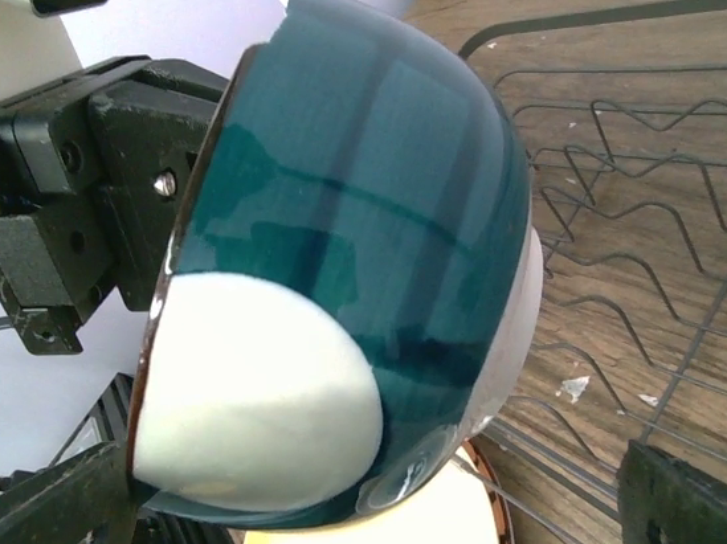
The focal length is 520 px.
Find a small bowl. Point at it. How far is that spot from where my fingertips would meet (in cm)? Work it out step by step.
Where the fingertips would meet: pixel (378, 474), depth ≈ 9.5 cm
Small bowl: pixel (352, 252), depth ≈ 7.0 cm
Forward = object depth − fingertip depth = 7.0 − 9.5 = -2.5 cm
Right of the fingertips ≈ -0.4 cm
Down from the fingertips ≈ -3.9 cm
Straight-line distance = √(forward² + right² + down²) = √((-2.5)² + (-0.4)² + (-3.9)²) = 4.6 cm
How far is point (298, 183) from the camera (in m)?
0.07
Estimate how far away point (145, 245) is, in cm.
15.1
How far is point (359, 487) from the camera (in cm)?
8.4
